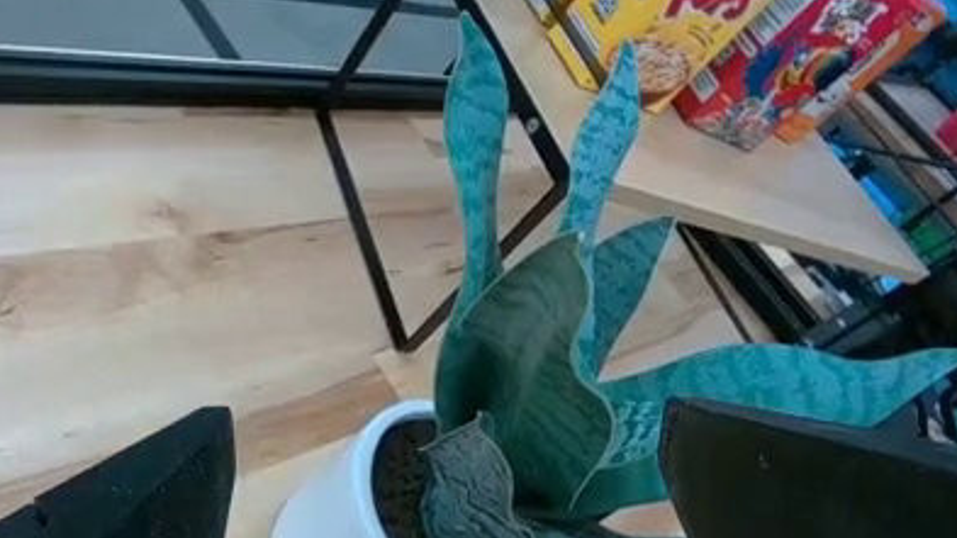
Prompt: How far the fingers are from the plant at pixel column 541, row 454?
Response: 11.7 centimeters

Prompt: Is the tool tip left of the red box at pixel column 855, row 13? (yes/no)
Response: yes

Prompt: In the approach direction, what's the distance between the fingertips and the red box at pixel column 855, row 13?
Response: 34.2 centimeters

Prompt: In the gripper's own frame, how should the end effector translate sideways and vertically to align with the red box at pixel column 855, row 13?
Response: 24.3 centimeters to the right and 5.7 centimeters up

